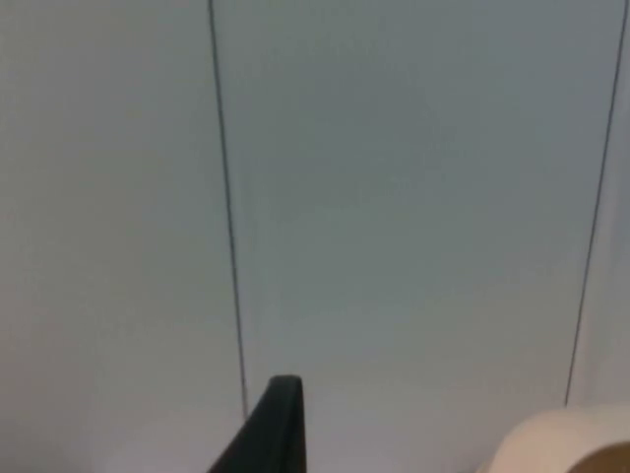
| farther from viewpoint the grey wall located at (394, 197) vs the surface at (40, 433) | The surface at (40, 433). |
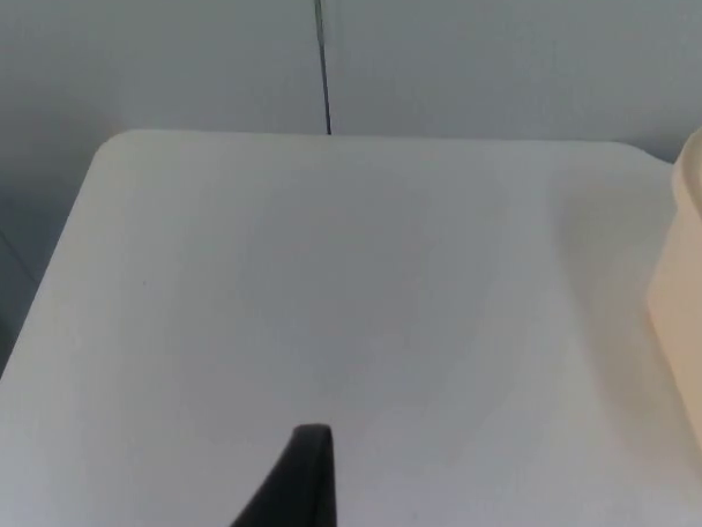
| farther from viewpoint the surface at (499, 99) vs the surface at (561, 446) | The surface at (499, 99). |
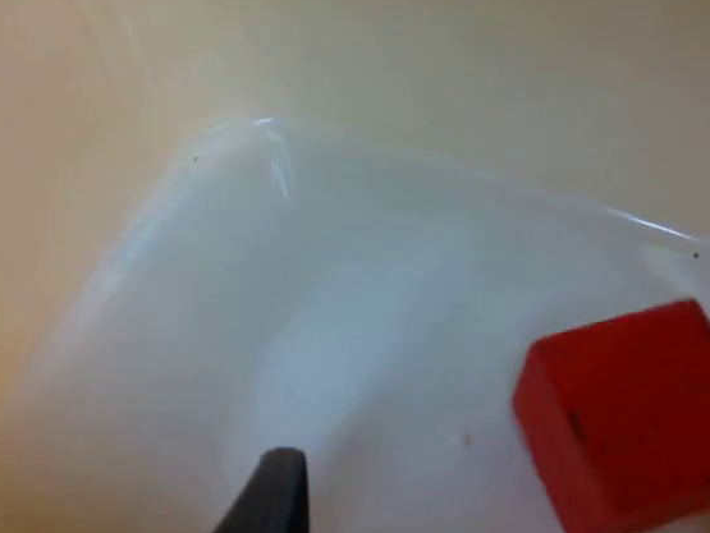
| farther from viewpoint the surface at (306, 430) vs the red block located at (632, 417) | The surface at (306, 430). |
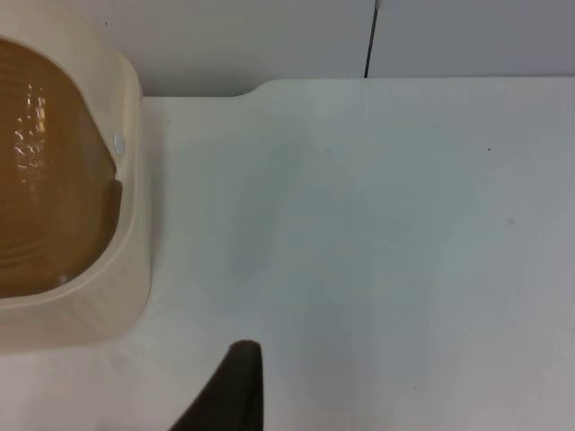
| farther from viewpoint the surface at (356, 386) vs the surface at (504, 109) | The surface at (504, 109). |
